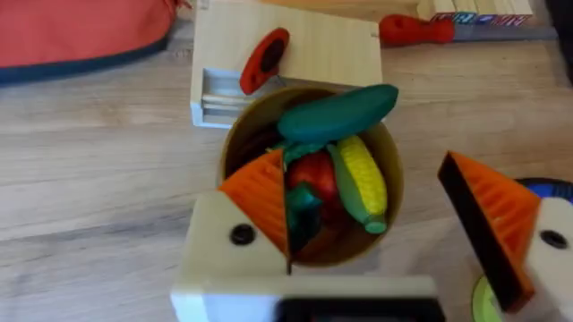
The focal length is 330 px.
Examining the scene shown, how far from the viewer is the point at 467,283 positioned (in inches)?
14.04

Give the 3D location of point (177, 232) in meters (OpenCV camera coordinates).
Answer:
(-0.102, 0.065, 0.312)

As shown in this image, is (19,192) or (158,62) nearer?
(19,192)

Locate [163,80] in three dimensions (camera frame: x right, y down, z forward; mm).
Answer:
(-134, -93, 362)

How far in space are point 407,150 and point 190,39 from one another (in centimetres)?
29.5

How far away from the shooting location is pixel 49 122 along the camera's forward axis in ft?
1.05

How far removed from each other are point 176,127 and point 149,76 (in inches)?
2.71

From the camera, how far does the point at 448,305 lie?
344mm

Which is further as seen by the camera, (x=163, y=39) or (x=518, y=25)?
(x=518, y=25)

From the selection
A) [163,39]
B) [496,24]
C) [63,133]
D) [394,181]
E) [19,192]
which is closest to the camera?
[394,181]

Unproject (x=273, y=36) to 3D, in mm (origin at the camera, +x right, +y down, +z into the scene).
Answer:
(-10, -127, 323)

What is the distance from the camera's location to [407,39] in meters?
0.45

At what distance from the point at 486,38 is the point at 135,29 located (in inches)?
19.38

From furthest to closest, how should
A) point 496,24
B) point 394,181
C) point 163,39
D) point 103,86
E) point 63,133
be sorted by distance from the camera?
1. point 496,24
2. point 163,39
3. point 103,86
4. point 63,133
5. point 394,181

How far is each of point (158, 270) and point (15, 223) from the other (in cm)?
12.9

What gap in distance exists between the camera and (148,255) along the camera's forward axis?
0.983 ft

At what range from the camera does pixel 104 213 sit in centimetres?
30.4

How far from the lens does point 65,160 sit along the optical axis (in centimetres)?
31.1

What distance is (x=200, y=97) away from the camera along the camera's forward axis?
0.31 metres

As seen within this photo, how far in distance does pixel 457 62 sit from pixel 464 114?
89mm

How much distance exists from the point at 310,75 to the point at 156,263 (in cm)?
23.8

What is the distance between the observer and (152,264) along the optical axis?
11.74 inches

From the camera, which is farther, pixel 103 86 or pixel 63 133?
pixel 103 86
